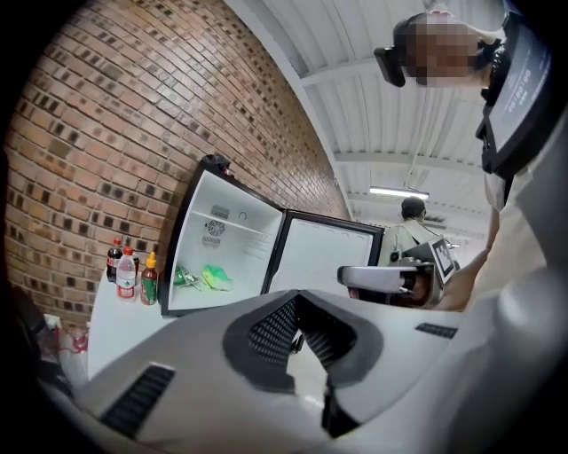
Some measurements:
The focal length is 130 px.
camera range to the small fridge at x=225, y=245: 0.604 meters
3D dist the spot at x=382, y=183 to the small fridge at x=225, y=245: 3.282 meters
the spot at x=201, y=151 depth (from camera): 0.552 meters
